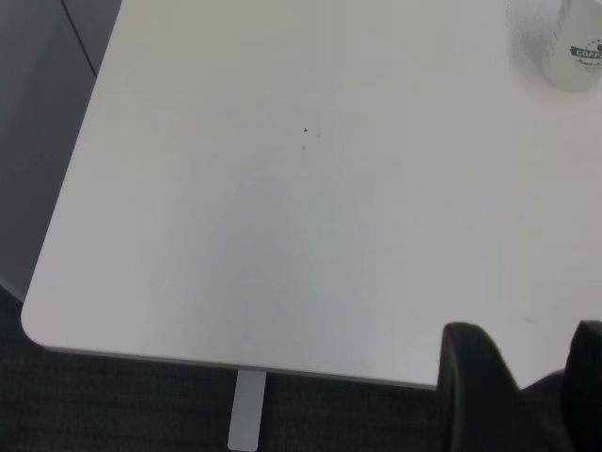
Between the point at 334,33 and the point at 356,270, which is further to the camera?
the point at 334,33

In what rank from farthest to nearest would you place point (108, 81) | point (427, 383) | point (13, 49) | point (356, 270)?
1. point (13, 49)
2. point (108, 81)
3. point (356, 270)
4. point (427, 383)

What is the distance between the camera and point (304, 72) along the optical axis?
594 mm

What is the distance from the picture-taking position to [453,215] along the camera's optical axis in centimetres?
52.5

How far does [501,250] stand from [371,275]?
11.8cm

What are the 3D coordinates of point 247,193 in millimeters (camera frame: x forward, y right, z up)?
(534, -55, 37)

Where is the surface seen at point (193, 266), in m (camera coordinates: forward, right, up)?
(0.504, -0.100, -0.029)

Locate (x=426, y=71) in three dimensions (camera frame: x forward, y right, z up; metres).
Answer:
(0.594, 0.122, 0.166)

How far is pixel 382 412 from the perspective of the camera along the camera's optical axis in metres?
1.265

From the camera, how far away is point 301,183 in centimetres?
53.9

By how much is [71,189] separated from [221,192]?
137mm

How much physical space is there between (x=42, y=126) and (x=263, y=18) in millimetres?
551

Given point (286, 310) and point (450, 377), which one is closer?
point (450, 377)

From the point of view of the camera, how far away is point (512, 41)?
61.0cm

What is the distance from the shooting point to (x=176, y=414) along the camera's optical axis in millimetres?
1267

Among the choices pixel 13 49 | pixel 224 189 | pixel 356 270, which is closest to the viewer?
pixel 356 270

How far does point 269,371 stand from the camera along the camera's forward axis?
47.8 centimetres

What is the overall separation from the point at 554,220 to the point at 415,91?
0.184 m

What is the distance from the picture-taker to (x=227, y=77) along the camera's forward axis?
591mm

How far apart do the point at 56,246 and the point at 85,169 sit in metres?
0.079

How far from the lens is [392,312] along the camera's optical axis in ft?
1.594

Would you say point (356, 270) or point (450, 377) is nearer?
point (450, 377)

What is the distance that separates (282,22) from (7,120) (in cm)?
51.6
